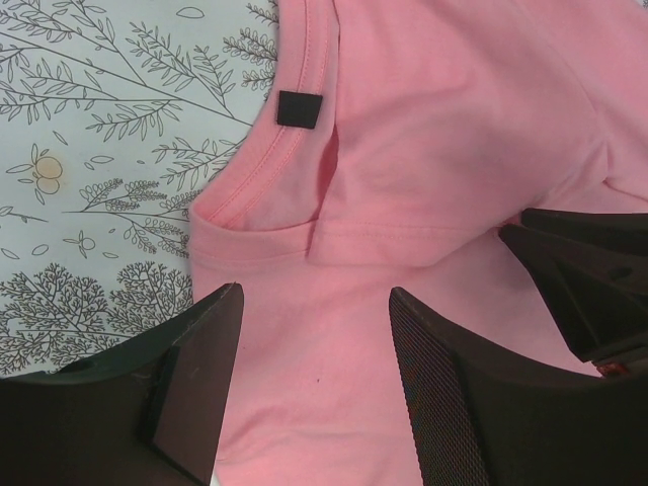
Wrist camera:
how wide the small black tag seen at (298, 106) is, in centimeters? For the small black tag seen at (298, 106), the width is 1.9 centimeters.
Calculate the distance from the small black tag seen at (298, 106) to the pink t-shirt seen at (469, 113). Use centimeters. The 3D distance between the small black tag seen at (298, 106) and the pink t-shirt seen at (469, 113) comes to 9.6 centimeters.
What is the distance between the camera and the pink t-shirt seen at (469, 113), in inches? Measured from the camera, the pink t-shirt seen at (469, 113) is 8.5 inches away.
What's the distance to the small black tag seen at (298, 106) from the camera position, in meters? The z-distance from the camera to the small black tag seen at (298, 106) is 0.190 meters.
